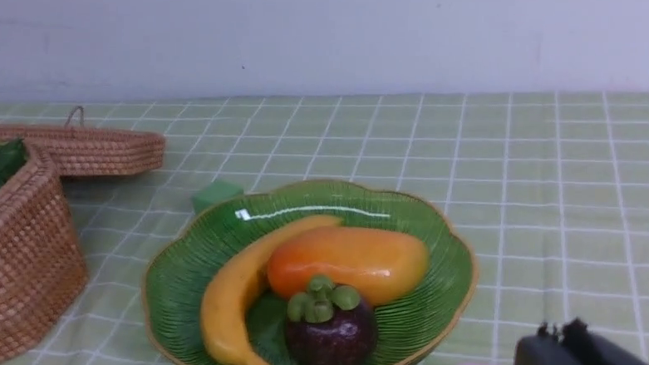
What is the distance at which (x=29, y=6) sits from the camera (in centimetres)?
91.4

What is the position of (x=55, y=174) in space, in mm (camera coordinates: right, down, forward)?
(-212, -7, 582)

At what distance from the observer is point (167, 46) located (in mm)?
909

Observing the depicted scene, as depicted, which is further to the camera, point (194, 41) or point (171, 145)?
point (194, 41)

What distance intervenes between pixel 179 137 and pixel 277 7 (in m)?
0.184

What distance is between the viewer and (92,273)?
643 mm

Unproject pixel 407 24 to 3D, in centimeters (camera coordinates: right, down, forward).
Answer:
(9.0, -17.2, 84.1)

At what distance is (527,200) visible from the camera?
0.676 meters

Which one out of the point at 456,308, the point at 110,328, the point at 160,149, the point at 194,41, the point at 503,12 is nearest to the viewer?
the point at 456,308

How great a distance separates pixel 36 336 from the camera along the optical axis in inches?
22.43

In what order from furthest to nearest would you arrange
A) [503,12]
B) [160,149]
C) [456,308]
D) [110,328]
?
1. [503,12]
2. [160,149]
3. [110,328]
4. [456,308]

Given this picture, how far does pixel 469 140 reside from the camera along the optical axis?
775 millimetres

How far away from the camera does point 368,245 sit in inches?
21.63

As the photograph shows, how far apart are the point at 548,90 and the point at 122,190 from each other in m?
0.472

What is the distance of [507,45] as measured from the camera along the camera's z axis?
83.4 cm

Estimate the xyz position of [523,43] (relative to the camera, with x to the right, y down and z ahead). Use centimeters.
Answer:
(21.1, -14.7, 83.0)

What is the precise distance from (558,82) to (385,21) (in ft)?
0.651

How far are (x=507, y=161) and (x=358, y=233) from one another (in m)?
0.234

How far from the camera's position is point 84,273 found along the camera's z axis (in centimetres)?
62.8

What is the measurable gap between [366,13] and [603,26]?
9.56 inches

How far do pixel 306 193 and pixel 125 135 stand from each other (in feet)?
0.603

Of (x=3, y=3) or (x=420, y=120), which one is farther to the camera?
(x=3, y=3)
